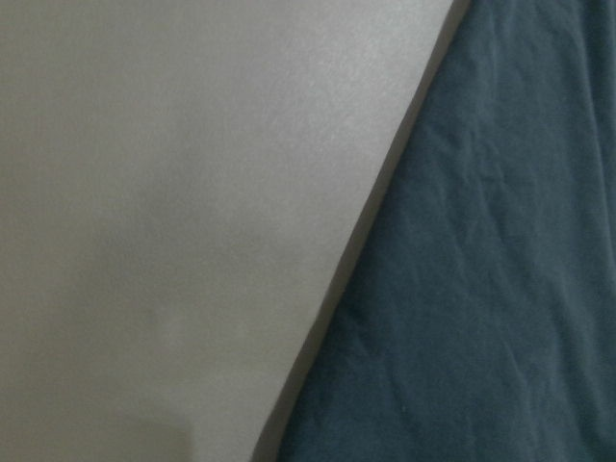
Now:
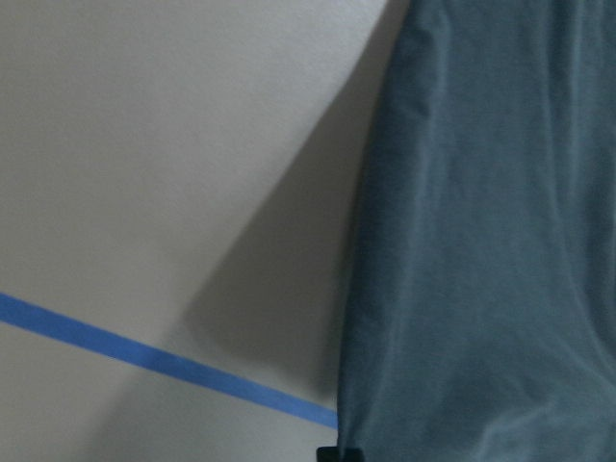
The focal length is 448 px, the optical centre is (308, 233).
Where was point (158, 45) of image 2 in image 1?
[95, 207]
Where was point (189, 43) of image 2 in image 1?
[137, 199]
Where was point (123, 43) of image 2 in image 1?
[47, 210]
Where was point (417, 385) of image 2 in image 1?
out of view
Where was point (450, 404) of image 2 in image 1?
out of view
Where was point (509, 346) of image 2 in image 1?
out of view
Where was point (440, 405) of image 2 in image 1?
out of view
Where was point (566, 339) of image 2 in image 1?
out of view
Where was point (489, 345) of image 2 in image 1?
out of view
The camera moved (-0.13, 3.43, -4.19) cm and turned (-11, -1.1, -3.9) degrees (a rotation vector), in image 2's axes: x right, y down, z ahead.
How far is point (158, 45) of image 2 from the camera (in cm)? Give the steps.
Match in image 1: (95, 207)
Lens distortion: small
Corrected for the turn = (95, 207) rotated by (11, 1.1, 3.9) degrees = (104, 105)
Parallax in y = 105 - 45 = 60 px
Pixels from centre = 105 - 233 = -128 px
Depth = (focal length × move down - pixels from centre × move ahead) / parallax = (448 × 3.43 - (-128) × (-4.19)) / 60 = (1536.64 - 536.32) / 60 = 1000.32 / 60 = 16.7 cm
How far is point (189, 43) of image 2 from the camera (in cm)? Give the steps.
Match in image 1: (137, 199)
Lens distortion: small
Corrected for the turn = (137, 199) rotated by (11, 1.1, 3.9) degrees = (147, 99)
Parallax in y = 99 - 43 = 56 px
Pixels from centre = 99 - 233 = -134 px
Depth = (focal length × move down - pixels from centre × move ahead) / parallax = (448 × 3.43 - (-134) × (-4.19)) / 56 = (1536.64 - 561.46) / 56 = 975.18 / 56 = 17.4 cm
